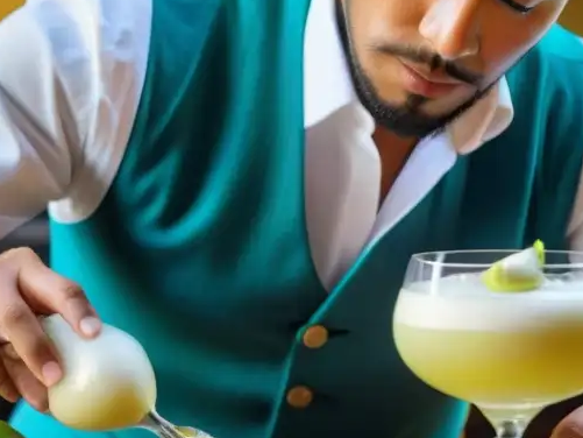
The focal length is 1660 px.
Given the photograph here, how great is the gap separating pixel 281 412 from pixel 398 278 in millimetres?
194

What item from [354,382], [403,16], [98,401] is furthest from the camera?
[354,382]

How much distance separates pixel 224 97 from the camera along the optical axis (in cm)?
185

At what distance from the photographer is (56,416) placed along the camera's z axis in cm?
126

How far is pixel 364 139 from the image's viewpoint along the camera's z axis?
1825mm

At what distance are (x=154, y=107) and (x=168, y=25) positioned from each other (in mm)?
94

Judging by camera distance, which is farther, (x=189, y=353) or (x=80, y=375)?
(x=189, y=353)

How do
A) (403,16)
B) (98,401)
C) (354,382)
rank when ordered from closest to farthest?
(98,401) < (403,16) < (354,382)

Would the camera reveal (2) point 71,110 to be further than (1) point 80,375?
Yes

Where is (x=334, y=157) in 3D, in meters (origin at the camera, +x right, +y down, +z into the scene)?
(0.05, -0.07, 1.85)

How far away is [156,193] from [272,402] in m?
0.27

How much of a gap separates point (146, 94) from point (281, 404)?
0.37 metres

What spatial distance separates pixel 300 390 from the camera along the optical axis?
1.81 m

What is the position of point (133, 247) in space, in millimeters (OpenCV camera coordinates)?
(-177, 32, 1860)

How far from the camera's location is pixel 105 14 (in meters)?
1.79

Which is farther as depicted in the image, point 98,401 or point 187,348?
point 187,348

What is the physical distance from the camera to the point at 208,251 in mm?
1841

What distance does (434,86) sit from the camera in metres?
1.59

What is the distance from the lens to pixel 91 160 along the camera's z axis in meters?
1.83

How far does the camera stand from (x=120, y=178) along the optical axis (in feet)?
6.02

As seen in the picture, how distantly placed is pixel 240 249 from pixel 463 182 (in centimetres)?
26

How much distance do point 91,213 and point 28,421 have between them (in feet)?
1.08

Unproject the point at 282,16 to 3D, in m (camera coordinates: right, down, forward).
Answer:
(-0.01, -0.23, 1.86)
